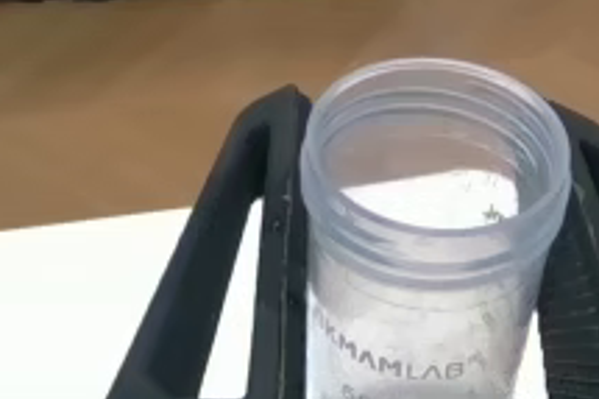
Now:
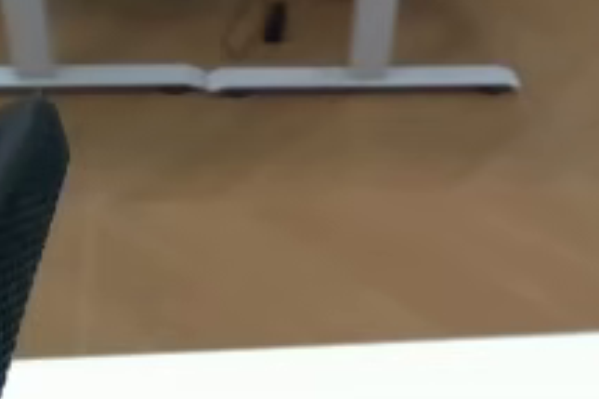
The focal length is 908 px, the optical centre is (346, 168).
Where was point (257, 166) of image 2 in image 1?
[124, 70]
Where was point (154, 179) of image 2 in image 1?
[15, 93]
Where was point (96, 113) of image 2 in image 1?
out of view
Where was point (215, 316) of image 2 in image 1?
hidden
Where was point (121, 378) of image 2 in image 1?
out of view
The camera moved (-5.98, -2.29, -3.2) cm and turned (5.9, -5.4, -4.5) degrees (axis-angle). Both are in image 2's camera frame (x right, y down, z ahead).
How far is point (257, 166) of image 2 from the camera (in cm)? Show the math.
In image 1: (124, 70)
Lens distortion: small
With the camera's turn undone = (124, 70) rotated by (-5.9, 5.4, 4.5) degrees = (219, 151)
Shift in x = 219 - 257 = -38 px
Pixels from centre = 219 - 346 = -127 px
Depth = (focal length * move right - pixels from centre * move ahead) / shift = (908 * (-5.98) - (-127) * (-3.2)) / (-38) = (-5429.84 - 406.4) / (-38) = -5836.24 / (-38) = 153.6 cm
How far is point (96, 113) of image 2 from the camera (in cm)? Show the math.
In image 1: out of view, so can't triangulate
Estimated depth ≈ 159.4 cm
